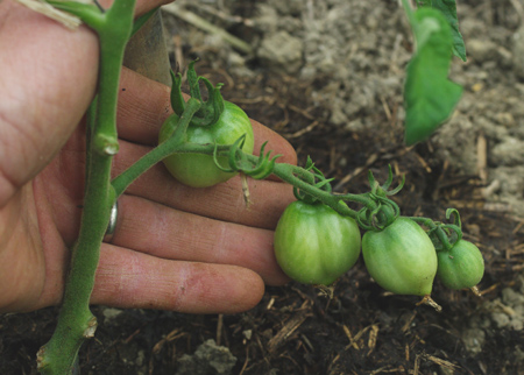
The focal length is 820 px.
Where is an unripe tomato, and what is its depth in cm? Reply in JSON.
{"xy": [206, 135], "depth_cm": 29.6}
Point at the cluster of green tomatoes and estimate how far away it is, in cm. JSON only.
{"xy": [327, 230], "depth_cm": 30.6}
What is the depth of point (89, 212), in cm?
27.3
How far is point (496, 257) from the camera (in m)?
0.368
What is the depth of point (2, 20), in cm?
26.6
